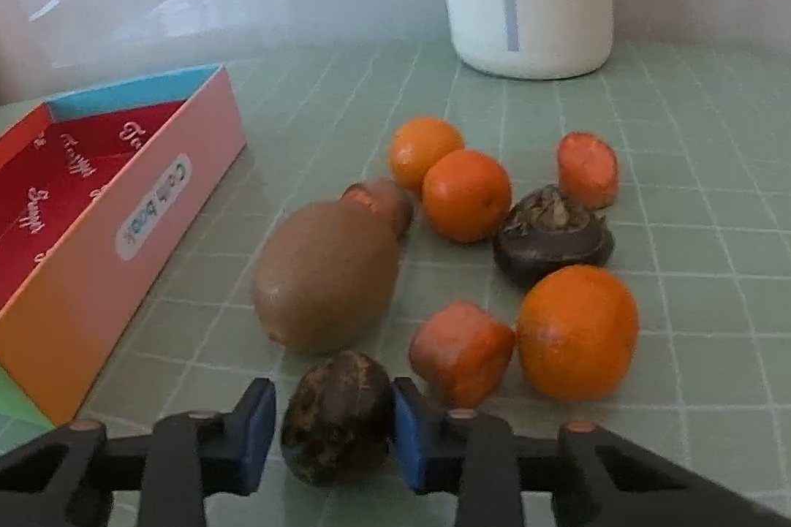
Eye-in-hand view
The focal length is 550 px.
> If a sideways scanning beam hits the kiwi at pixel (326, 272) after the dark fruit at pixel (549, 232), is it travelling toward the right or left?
left
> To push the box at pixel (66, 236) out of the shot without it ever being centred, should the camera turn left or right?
right
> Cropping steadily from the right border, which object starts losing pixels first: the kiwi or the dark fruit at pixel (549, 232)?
the dark fruit
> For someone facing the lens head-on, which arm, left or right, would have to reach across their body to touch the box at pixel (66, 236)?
left
